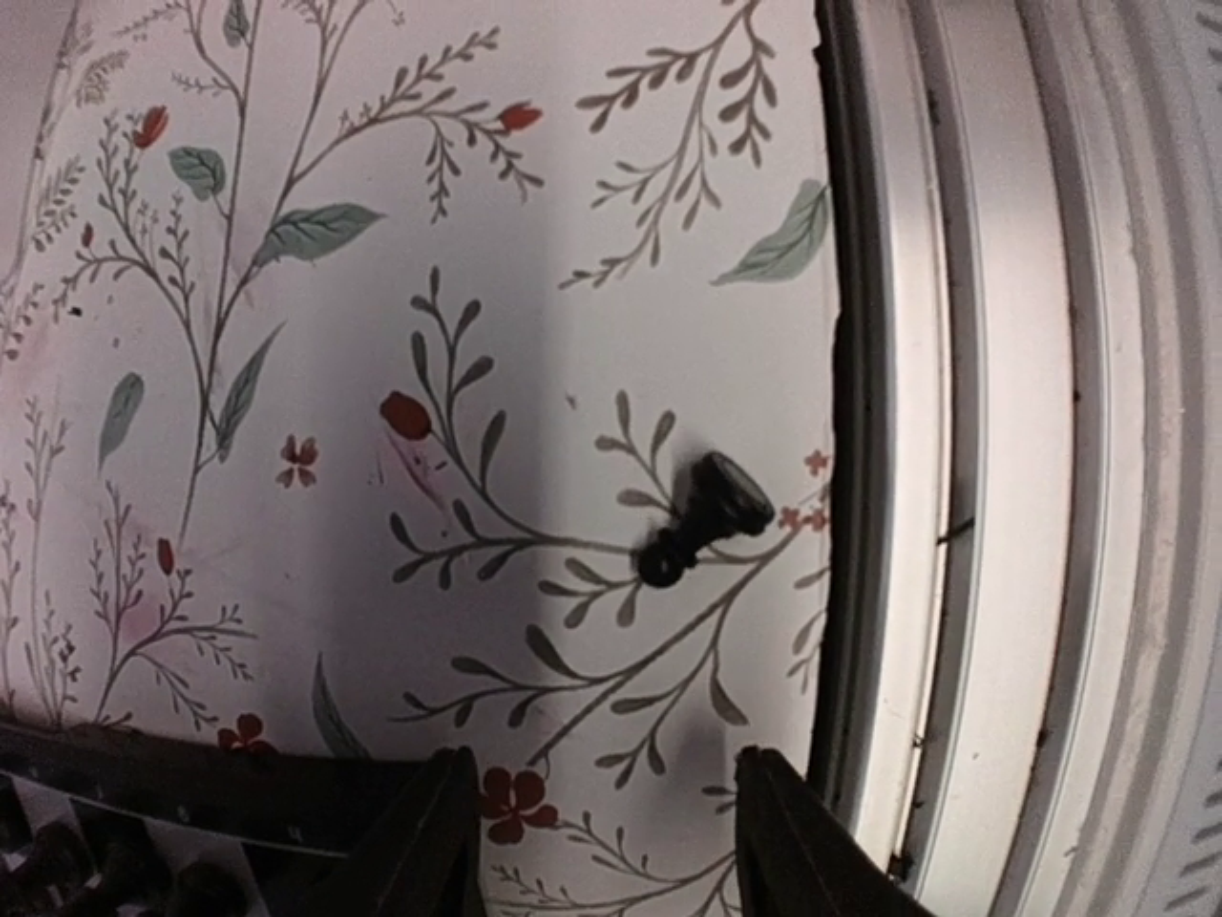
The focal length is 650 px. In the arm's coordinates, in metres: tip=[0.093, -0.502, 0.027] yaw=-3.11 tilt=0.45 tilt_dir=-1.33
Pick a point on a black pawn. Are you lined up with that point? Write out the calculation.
Black pawn: at (205, 889)
Spot straight below the gripper: (618, 727)
Offset right in the picture ~ -0.092 m
Offset up in the picture ~ -0.046 m
Picture right, in the arm's axes = (cos(yaw), sin(yaw)) = (cos(-3.11), sin(-3.11)) = (-1.000, -0.032)
Picture up, in the arm's axes = (-sin(yaw), cos(yaw)) = (0.032, -1.000)
Move = offset right * picture right + offset up * picture up = -0.092 * (-1.000, -0.032) + (-0.046) * (0.032, -1.000) = (0.091, 0.049) m
New position = tip + move = (0.093, -0.502) + (0.091, 0.049) = (0.184, -0.453) m
Distance to move = sqrt(0.091**2 + 0.049**2) = 0.103 m
Lined up (within 0.02 m)? 0.103 >= 0.02, so no
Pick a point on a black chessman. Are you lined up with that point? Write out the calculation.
Black chessman: at (728, 505)
Spot straight below the gripper: (618, 727)
Offset right in the picture ~ 0.019 m
Offset up in the picture ~ 0.042 m
Picture right, in the arm's axes = (cos(yaw), sin(yaw)) = (cos(-3.11), sin(-3.11)) = (-1.000, -0.032)
Picture up, in the arm's axes = (-sin(yaw), cos(yaw)) = (0.032, -1.000)
Move = offset right * picture right + offset up * picture up = 0.019 * (-1.000, -0.032) + 0.042 * (0.032, -1.000) = (-0.018, -0.043) m
New position = tip + move = (0.093, -0.502) + (-0.018, -0.043) = (0.075, -0.545) m
Distance to move = sqrt((-0.018)**2 + (-0.043)**2) = 0.047 m
Lined up (within 0.02 m)? 0.047 >= 0.02, so no
